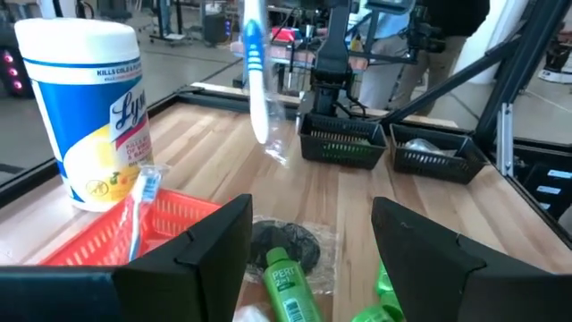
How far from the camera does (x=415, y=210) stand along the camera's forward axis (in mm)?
431

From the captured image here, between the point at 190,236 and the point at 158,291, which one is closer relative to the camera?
the point at 158,291

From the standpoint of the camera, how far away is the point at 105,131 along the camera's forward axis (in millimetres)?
314

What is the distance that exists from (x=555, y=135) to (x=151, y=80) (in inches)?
173.47

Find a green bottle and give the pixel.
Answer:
(288, 288)

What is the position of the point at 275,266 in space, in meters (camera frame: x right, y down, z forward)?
(-0.012, 0.101, 0.285)

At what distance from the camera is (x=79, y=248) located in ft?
0.84

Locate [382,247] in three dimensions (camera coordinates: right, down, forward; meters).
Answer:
(0.032, 0.028, 0.097)

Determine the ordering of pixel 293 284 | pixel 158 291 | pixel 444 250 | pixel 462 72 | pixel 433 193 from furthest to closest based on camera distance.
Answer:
pixel 462 72, pixel 433 193, pixel 293 284, pixel 444 250, pixel 158 291

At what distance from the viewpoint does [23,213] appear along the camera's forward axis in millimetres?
349

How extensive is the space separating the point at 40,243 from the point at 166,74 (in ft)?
12.53

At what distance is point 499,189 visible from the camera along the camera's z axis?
20.03 inches

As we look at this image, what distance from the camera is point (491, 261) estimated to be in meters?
0.06

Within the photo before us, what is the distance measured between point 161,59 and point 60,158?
15.178 feet

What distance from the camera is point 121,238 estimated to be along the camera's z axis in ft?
0.90

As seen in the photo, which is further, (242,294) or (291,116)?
(291,116)

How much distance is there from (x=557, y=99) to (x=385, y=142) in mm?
5235

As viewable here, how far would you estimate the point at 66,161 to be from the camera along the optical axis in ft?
1.06
